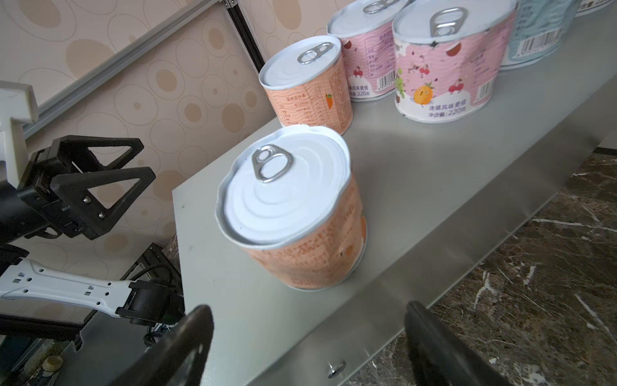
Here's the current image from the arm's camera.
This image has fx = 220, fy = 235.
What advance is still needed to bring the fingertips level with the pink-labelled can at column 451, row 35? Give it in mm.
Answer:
approximately 95 mm
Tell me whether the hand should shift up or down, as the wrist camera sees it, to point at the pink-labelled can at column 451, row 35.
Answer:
up
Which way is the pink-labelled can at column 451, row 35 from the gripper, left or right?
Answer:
right
